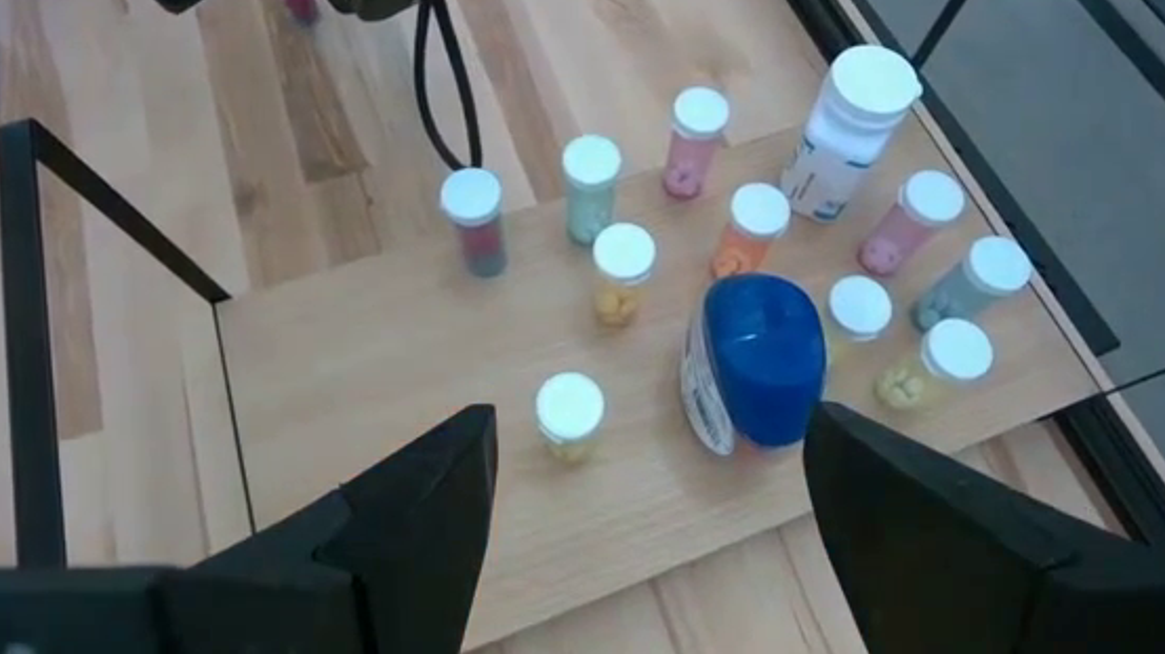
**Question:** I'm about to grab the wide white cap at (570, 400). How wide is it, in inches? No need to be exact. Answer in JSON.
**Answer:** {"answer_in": 1}

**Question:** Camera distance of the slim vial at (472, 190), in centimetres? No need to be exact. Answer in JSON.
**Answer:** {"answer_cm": 30}

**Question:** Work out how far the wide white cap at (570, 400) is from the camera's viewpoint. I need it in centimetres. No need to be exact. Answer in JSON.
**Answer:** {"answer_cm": 27}

